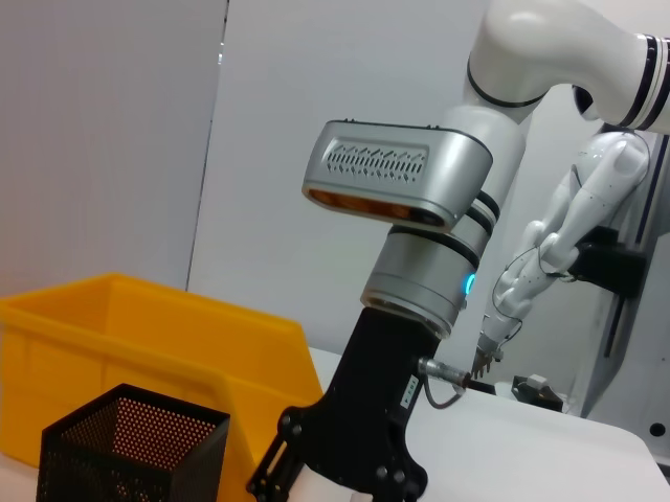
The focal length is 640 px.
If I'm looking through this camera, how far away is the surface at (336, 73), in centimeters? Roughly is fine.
81 centimeters
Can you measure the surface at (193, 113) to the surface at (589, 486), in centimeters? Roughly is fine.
60 centimeters
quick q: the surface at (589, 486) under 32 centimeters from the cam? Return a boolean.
False
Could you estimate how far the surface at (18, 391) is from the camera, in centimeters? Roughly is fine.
46 centimeters
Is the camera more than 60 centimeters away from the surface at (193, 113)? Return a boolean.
True
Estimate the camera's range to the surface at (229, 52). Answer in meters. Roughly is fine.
0.83 meters
